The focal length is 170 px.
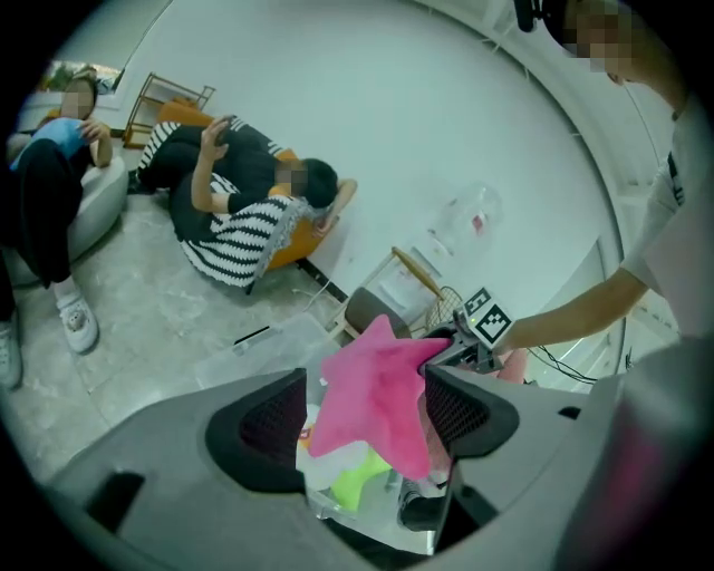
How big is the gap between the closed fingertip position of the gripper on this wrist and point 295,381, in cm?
5.7

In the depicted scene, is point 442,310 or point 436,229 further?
point 442,310

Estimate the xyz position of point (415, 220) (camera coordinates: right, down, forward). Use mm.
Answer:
(368, -455, 1093)

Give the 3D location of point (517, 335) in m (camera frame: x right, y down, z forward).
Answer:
(0.287, 0.091, 0.241)

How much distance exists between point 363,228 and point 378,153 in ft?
1.78

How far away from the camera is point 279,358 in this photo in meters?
0.68

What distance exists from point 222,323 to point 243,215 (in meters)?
0.46

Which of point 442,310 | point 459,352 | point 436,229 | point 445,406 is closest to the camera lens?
point 445,406

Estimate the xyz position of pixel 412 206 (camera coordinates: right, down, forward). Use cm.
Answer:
(34.2, -54.2, 106.7)

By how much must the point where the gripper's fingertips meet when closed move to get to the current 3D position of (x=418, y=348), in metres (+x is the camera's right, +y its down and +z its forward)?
(0.097, 0.063, 0.184)

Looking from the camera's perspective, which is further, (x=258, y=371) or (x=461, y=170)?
(x=461, y=170)

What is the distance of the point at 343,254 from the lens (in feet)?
4.13

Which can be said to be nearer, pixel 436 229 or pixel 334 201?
pixel 334 201

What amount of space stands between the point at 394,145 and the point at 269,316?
1330 mm

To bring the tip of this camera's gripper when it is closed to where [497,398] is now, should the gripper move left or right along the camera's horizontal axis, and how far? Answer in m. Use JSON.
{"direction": "right", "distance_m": 0.039}

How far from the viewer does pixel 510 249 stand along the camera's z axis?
3.410 ft

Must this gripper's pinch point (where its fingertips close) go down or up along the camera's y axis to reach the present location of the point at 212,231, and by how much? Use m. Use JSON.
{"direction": "up", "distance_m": 0.282}

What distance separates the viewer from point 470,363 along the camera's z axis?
25.5cm

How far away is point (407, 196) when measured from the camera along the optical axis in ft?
3.44

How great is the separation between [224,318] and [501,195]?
5.991 ft

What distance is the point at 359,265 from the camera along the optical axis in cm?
126.4

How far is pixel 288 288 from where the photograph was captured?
3.514 ft

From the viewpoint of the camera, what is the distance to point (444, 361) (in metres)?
0.26

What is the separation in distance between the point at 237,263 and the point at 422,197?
1.14 meters

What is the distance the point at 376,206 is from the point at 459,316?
1.02 metres

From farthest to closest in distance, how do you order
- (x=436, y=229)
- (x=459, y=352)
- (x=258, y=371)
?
(x=436, y=229) > (x=258, y=371) > (x=459, y=352)

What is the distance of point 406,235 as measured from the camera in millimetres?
1138
